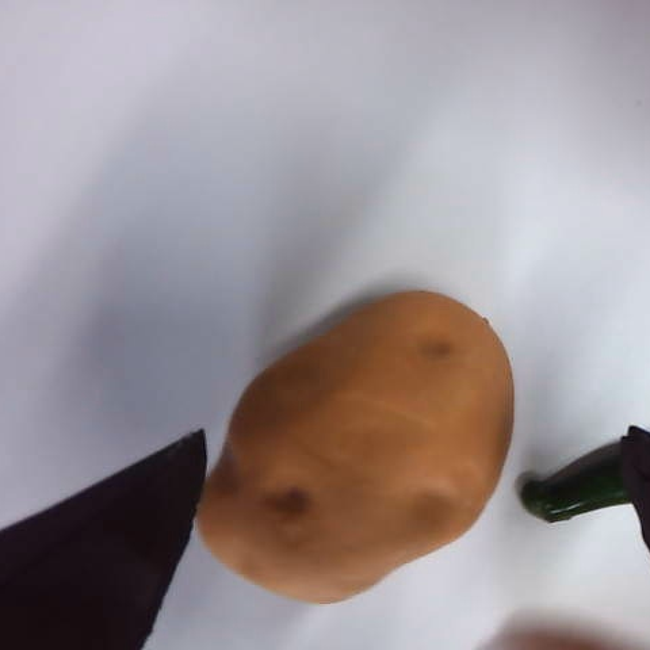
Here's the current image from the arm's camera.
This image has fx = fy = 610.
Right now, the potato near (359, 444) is 1.6cm from the gripper tips.
